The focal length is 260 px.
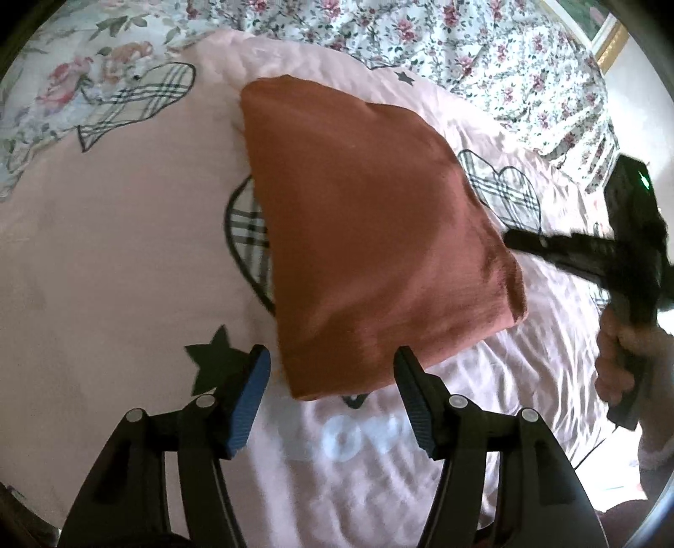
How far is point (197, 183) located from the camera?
19.4 centimetres

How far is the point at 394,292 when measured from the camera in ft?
0.539

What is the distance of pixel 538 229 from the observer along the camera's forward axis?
13.93 inches

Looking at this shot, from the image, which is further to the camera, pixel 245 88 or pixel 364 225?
pixel 245 88

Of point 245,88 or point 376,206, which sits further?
point 245,88

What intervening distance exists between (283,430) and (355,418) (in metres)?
0.049

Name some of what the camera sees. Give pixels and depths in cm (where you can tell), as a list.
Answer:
- floral quilt (442, 47)
- rust-orange garment (371, 228): 17.1 cm
- pink bedspread (105, 253)

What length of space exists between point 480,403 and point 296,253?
205 millimetres

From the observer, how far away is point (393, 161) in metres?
0.215

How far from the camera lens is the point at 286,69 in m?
0.286

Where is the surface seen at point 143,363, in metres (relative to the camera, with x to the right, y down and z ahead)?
(-0.120, 0.050, 0.129)

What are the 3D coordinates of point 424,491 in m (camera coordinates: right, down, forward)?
(0.071, 0.158, 0.146)

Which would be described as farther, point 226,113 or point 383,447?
point 226,113

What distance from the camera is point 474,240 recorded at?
22.0 cm

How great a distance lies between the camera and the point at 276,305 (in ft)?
0.487

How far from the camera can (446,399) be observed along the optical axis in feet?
0.253

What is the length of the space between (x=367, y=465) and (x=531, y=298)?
28.5 cm

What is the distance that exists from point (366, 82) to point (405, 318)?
1.254ft
